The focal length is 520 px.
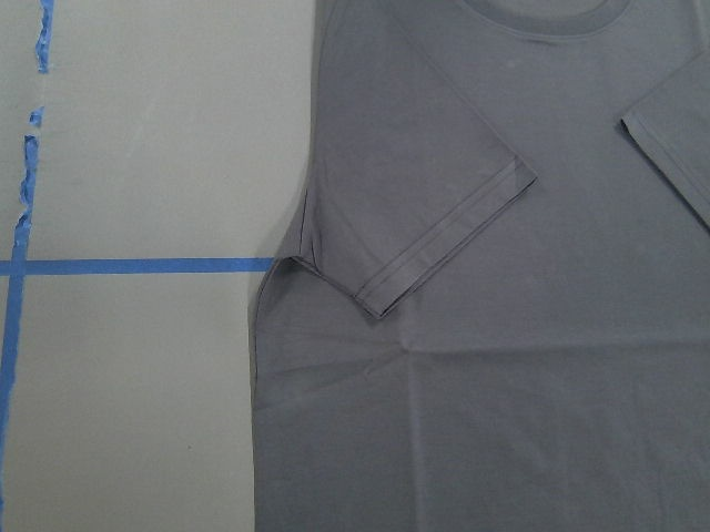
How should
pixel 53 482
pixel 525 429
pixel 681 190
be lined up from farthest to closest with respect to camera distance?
pixel 681 190 > pixel 525 429 > pixel 53 482

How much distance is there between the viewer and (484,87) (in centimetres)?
41.2

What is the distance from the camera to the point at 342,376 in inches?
13.74

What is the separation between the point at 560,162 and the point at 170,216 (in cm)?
29.7

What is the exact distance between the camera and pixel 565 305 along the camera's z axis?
0.38m

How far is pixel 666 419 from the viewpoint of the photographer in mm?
369

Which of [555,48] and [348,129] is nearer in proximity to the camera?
[348,129]

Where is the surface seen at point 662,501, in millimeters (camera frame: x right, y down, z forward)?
(213, 161, 356)

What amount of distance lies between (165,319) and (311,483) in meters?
0.14

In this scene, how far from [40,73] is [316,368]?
0.954ft

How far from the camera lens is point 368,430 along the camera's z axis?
0.34 meters

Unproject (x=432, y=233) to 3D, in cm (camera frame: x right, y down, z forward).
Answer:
(5.6, -2.6, 37.8)

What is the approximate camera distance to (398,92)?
0.40 meters

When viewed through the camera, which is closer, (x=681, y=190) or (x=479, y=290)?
(x=479, y=290)

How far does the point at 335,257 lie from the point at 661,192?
0.875 ft

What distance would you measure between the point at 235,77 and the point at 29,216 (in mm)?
175

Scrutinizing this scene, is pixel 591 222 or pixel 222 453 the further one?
pixel 591 222

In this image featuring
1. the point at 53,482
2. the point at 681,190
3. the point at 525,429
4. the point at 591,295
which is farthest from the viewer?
the point at 681,190

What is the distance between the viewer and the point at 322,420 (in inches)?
13.44

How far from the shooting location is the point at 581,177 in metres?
0.40

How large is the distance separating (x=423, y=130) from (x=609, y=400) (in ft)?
0.79

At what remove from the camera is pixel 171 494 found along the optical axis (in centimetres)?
32.2

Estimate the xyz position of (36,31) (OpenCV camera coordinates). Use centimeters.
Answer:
(-23.5, -17.5, 37.8)
